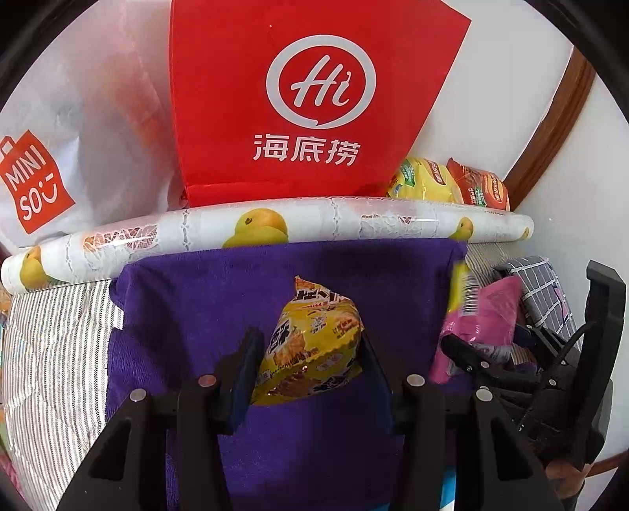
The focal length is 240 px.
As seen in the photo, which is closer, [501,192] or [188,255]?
[188,255]

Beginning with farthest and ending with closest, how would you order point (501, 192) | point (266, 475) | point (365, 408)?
point (501, 192) → point (365, 408) → point (266, 475)

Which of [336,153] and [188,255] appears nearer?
[188,255]

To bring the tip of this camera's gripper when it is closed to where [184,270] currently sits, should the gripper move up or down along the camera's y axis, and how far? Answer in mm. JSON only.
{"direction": "up", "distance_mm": 37}

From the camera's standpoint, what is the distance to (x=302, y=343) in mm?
97

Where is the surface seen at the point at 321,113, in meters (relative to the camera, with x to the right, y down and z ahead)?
(0.009, -0.128, 0.162)

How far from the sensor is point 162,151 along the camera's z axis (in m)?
0.18

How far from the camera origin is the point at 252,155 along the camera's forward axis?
0.19 m

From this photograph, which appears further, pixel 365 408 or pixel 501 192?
pixel 501 192

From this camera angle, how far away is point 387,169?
231mm

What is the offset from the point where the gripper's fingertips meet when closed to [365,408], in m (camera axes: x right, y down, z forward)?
(0.043, 0.070, 0.033)

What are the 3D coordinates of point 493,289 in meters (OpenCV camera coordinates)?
(0.165, 0.015, 0.171)

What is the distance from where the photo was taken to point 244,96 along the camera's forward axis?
5.41 inches

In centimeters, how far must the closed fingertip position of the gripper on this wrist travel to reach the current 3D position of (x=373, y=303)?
10.5

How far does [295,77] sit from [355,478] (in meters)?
0.30

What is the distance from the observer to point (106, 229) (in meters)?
0.14

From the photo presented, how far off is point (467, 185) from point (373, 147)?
27.1 cm

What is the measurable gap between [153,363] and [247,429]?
0.08m

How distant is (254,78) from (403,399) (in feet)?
0.66

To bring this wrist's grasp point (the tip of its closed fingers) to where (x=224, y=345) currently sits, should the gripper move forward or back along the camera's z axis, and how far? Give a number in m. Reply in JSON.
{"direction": "forward", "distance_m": 0.041}

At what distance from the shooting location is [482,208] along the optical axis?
0.28 metres

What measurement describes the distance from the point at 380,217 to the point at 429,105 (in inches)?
4.88

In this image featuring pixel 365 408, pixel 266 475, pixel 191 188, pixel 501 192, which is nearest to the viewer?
pixel 266 475

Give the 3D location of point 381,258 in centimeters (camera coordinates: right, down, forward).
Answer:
(6.9, -1.4, 22.8)

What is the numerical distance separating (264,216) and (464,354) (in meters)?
0.18

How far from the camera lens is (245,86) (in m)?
0.13

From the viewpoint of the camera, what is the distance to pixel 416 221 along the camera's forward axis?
22.9 cm
